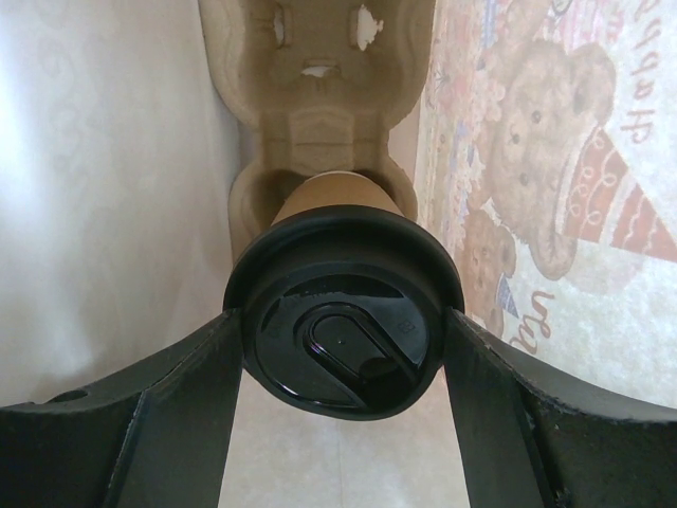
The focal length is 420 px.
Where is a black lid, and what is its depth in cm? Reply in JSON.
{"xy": [342, 291], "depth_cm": 13.3}
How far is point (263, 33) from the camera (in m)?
0.197
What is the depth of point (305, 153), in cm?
22.4
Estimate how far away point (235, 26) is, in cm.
18.8
